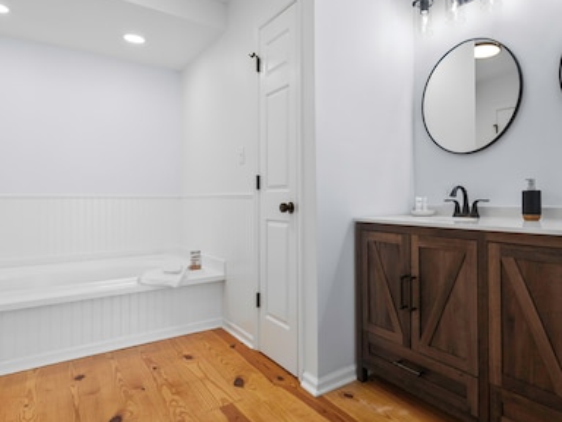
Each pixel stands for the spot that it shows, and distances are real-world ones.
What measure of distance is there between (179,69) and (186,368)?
3.06 m

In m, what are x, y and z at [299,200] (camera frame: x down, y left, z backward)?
(-0.06, -0.12, -2.10)

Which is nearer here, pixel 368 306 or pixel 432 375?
pixel 432 375

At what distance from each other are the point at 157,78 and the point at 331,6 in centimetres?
268

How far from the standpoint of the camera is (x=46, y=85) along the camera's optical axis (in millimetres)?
3784

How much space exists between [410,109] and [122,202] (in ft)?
9.82

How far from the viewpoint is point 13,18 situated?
3.21 meters

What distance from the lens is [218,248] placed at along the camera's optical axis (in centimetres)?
328

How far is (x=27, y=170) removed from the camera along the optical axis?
3.75 meters

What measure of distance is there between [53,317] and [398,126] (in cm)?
243

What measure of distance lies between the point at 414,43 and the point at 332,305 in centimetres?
168

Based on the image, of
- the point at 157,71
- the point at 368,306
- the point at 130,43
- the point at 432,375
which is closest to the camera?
the point at 432,375

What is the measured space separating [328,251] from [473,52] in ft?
4.41

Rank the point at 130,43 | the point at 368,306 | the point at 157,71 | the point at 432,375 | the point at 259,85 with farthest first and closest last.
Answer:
the point at 157,71 → the point at 130,43 → the point at 259,85 → the point at 368,306 → the point at 432,375

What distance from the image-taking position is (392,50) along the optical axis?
7.24ft

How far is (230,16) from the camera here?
2990mm

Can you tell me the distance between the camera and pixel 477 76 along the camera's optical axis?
1.88 meters

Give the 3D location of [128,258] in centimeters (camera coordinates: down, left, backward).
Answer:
(45, 142, -407)

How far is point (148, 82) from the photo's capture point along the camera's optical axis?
415cm

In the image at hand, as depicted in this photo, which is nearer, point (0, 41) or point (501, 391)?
point (501, 391)

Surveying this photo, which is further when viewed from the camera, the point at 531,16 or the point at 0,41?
the point at 0,41

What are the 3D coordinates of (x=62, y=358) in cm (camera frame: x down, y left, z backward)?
(90, 130, -268)

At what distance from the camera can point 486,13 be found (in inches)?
72.7
